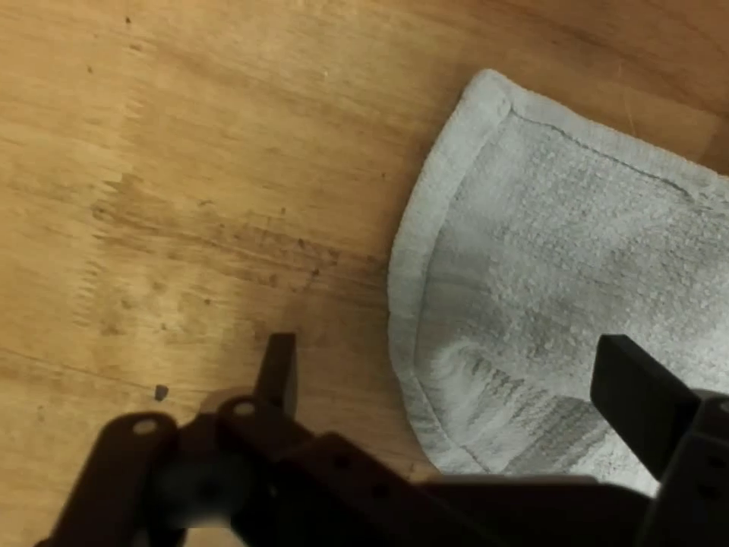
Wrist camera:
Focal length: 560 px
pixel column 64, row 78 / the rumpled white cloth towel at column 538, row 266 distance: 170 mm
range to the rumpled white cloth towel at column 538, row 266: 194 mm
depth to pixel column 322, row 145: 189 mm
measured depth of pixel column 381, row 245: 197 mm
lens-to-pixel column 334, row 381 distance: 205 mm
pixel column 605, row 129 camera depth: 192 mm
camera-nearest of pixel column 626, row 440 and pixel column 127, row 246: Pixel column 626, row 440
